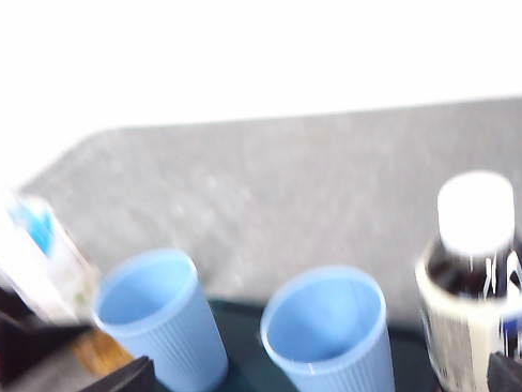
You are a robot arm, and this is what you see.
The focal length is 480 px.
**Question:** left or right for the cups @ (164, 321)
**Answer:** Left.

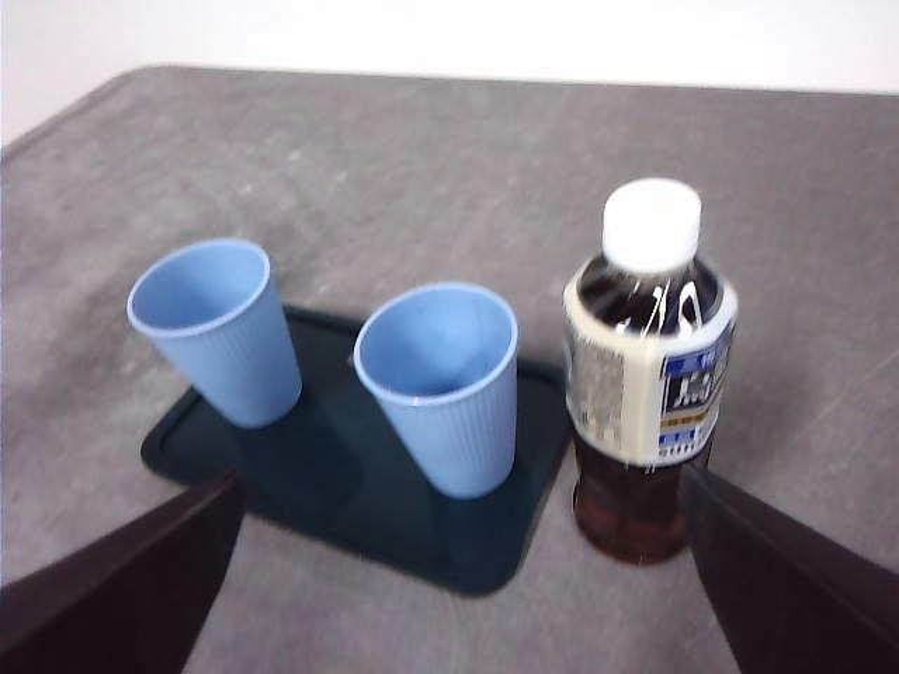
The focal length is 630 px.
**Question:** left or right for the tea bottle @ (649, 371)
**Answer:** Right.

